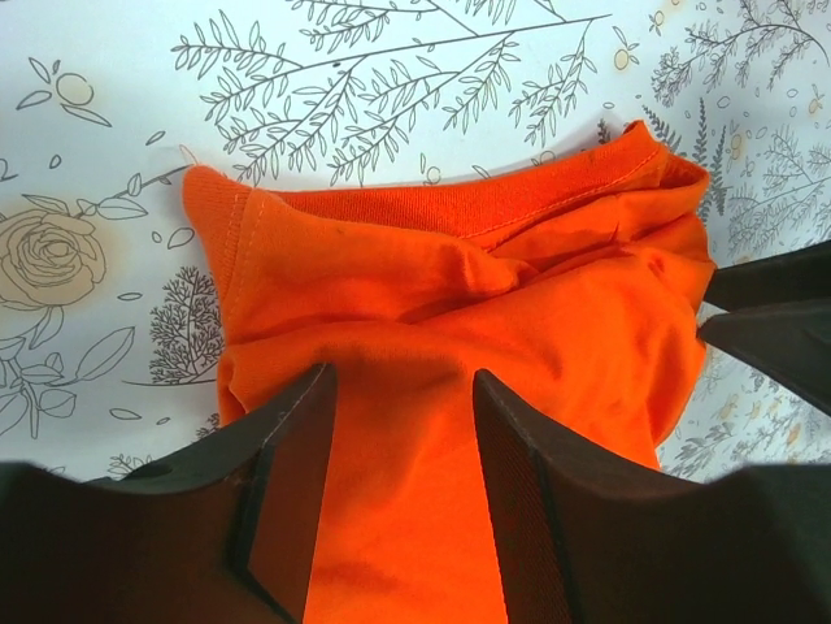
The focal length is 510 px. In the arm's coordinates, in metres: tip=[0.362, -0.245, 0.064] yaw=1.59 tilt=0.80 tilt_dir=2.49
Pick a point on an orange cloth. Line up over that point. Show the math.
Orange cloth: pixel (558, 276)
Where the gripper would land: (384, 367)
Gap right in the picture ≈ 0.074 m
Gap up in the picture ≈ 0.021 m
Picture right, in the arm's axes = (cos(yaw), sin(yaw)) = (cos(1.59), sin(1.59)) = (-0.019, 1.000)
Picture up, in the arm's axes = (-sin(yaw), cos(yaw)) = (-1.000, -0.019)
Move = gap right * picture right + gap up * picture up = 0.074 * (-0.019, 1.000) + 0.021 * (-1.000, -0.019) = (-0.022, 0.074) m
Goal = tip + move = (0.362, -0.245) + (-0.022, 0.074) = (0.340, -0.171) m
Length of the move = sqrt((-0.022)^2 + 0.074^2) = 0.077 m
Lined up before the move (within 0.02 m)? 0.077 >= 0.02, so no
